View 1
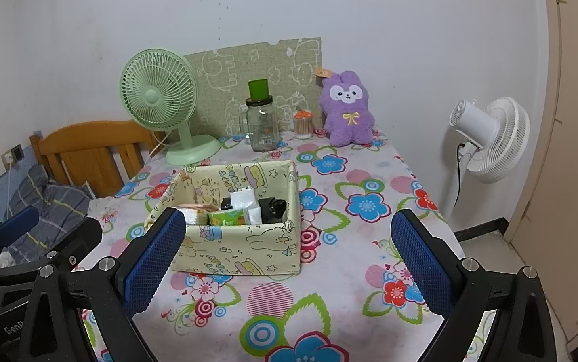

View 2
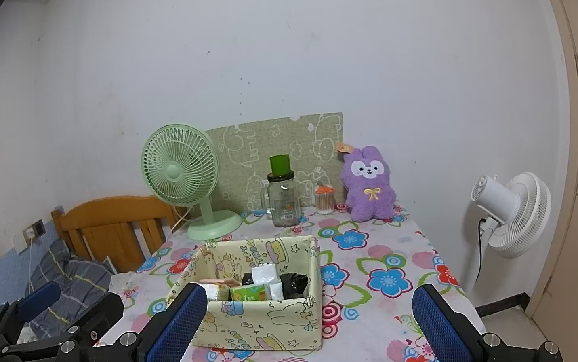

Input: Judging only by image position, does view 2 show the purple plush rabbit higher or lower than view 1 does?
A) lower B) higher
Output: A)
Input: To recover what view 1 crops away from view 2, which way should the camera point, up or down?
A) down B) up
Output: B)
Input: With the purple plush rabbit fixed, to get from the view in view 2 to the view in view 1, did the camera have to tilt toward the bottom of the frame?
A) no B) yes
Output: B)
